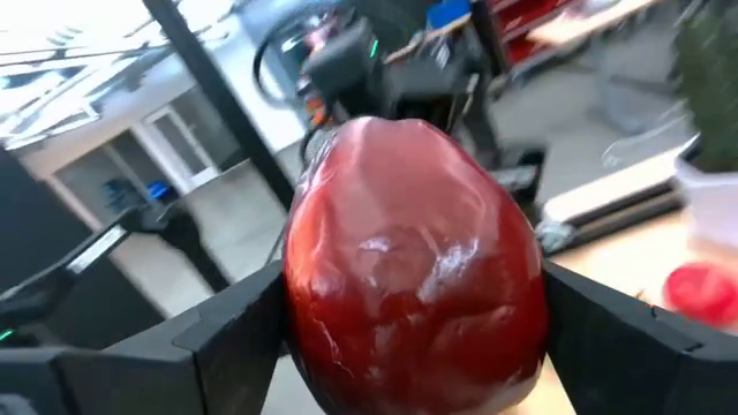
Operator: Now find how far the surface at <458, 190> is from the surface at <441, 119>. Answer in centimetres. A rough figure will do. Leave out the unit.
Robot: 19
Operator: Less than 40 centimetres between the lens and the surface at <649, 178>? (Y/N)
Robot: N
Operator: Find the distance between the surface at <441, 119> and the camera. Answer in centimetres. A rough figure will do. Leave out the unit.
Robot: 26
